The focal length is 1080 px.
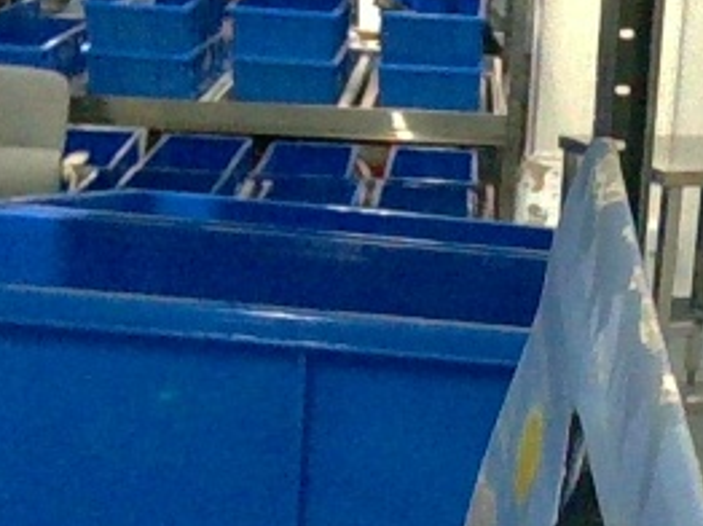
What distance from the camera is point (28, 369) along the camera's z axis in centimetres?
44.6

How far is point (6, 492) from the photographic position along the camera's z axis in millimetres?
455

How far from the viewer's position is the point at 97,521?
45.2 cm

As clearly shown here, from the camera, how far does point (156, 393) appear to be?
17.34 inches

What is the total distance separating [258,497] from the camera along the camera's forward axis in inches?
17.39
